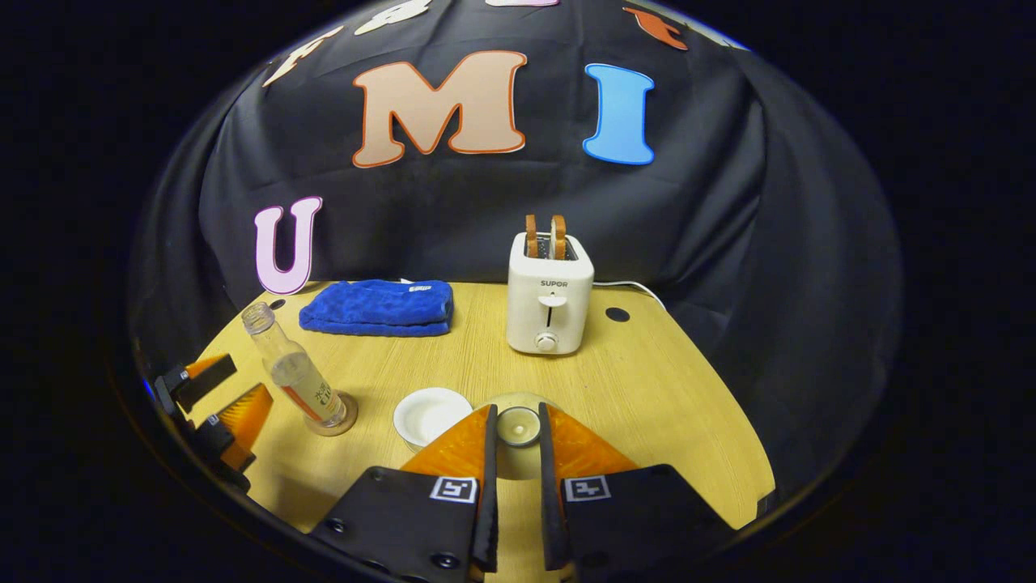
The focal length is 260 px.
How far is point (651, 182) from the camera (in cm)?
47.3
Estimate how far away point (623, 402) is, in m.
0.318
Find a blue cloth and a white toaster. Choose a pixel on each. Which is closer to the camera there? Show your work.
Blue cloth: pixel (365, 308), depth ≈ 46.2 cm
White toaster: pixel (548, 282), depth ≈ 34.4 cm
Comparison: 34.4 < 46.2
Closer: white toaster
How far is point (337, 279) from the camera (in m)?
0.636
